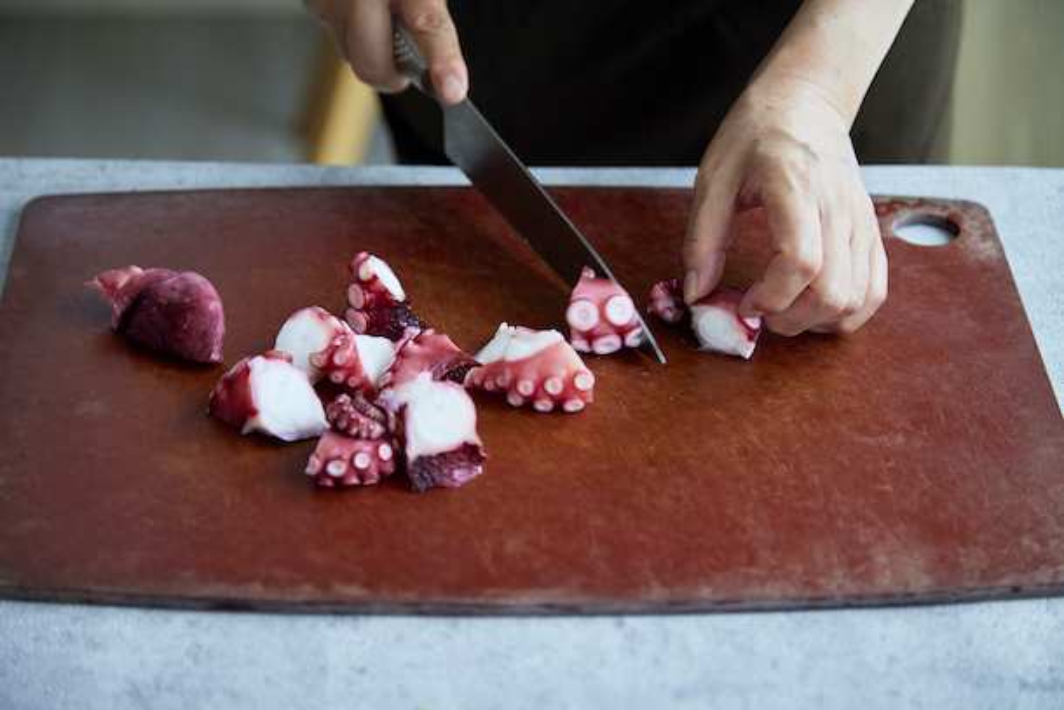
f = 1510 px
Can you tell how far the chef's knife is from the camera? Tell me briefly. Maybe 765 mm.
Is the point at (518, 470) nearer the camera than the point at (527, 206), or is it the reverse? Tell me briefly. The closer one is the point at (518, 470).
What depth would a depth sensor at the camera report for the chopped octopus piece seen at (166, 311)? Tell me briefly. It's roughly 696 mm from the lens.
